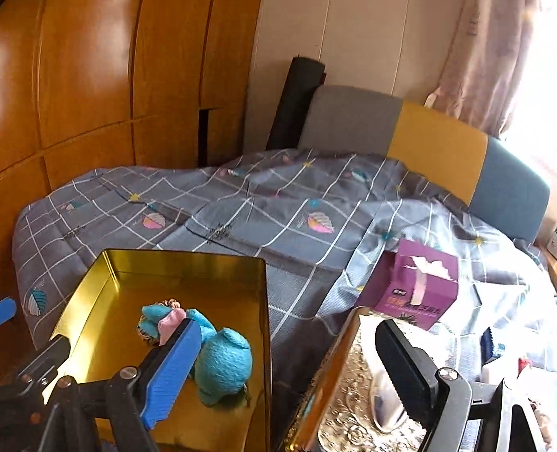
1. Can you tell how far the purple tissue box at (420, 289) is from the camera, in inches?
Its depth is about 9.2 inches.
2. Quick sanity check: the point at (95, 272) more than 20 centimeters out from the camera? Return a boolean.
True
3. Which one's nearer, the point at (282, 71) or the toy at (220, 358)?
The toy at (220, 358), it seems.
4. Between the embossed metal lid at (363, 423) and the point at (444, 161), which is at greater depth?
Looks like the point at (444, 161).
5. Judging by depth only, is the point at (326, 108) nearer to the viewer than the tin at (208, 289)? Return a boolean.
False
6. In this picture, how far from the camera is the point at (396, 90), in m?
About 0.971 meters from the camera.
